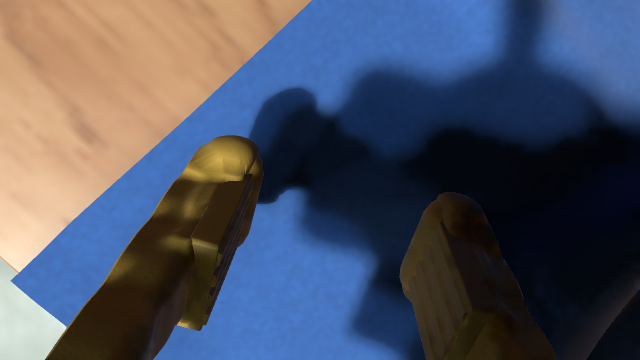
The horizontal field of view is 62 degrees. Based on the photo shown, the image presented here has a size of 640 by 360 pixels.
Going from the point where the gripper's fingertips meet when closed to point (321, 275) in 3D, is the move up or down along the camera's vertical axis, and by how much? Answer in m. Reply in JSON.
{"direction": "down", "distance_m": 0.020}

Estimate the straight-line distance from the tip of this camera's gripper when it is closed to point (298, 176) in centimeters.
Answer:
3.1

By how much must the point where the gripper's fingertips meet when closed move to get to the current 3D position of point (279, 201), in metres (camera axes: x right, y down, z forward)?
(-0.016, -0.003, 0.027)

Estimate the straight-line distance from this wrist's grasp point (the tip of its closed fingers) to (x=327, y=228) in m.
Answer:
0.029

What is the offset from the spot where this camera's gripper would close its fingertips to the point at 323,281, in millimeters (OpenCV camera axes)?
(-3, 22, 29)

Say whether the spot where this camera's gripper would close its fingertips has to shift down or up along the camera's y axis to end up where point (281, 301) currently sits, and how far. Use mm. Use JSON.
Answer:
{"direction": "down", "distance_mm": 27}

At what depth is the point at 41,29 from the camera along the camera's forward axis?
0.518ft

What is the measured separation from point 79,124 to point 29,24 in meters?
0.033

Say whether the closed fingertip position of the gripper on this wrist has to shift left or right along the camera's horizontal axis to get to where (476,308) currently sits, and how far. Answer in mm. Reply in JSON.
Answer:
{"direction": "right", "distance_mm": 26}

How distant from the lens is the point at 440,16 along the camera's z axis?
167 mm

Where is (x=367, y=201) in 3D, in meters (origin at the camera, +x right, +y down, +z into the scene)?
(0.015, 0.007, 0.165)

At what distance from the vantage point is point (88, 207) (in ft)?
0.509

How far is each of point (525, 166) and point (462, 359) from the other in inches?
3.32

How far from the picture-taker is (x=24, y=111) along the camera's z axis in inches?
6.21

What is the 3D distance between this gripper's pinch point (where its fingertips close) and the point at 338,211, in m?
0.029

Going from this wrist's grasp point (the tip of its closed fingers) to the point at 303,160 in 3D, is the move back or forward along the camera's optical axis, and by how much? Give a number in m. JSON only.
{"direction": "forward", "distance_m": 0.027}

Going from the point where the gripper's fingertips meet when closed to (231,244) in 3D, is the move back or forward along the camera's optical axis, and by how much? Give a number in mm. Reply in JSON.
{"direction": "back", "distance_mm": 25}

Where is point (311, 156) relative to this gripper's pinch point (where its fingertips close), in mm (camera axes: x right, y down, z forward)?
(-6, -17, 28)

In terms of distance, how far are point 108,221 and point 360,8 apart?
0.099 metres

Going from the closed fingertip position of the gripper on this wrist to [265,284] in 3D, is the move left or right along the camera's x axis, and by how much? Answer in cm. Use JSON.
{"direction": "left", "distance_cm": 2.0}
